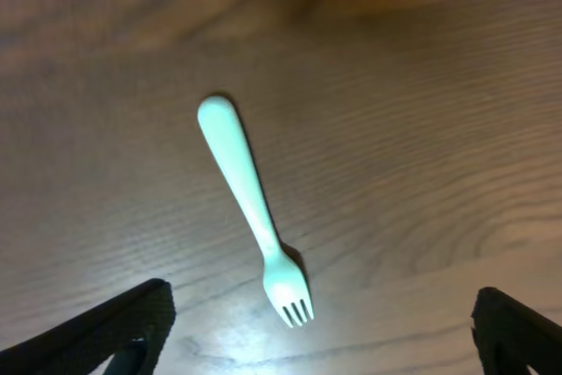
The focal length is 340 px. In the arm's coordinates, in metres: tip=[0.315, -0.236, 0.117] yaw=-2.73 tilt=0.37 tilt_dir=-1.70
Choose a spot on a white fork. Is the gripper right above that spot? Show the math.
White fork: pixel (285, 285)
Spot straight below the gripper: (282, 216)
Gap right in the picture ≈ 0.001 m
Gap up in the picture ≈ -0.044 m
Picture right, in the arm's axes = (cos(yaw), sin(yaw)) = (cos(-2.73), sin(-2.73)) = (-0.916, -0.400)
Picture up, in the arm's axes = (-sin(yaw), cos(yaw)) = (0.400, -0.916)
Move = gap right × picture right + gap up × picture up = 0.001 × (-0.916, -0.400) + (-0.044) × (0.400, -0.916) = (-0.019, 0.040) m
New position = tip + move = (0.315, -0.236) + (-0.019, 0.040) = (0.296, -0.196) m
Distance to move = √((-0.019)² + 0.040²) = 0.044 m
Lined up (within 0.02 m)? 0.044 ≥ 0.02, so no
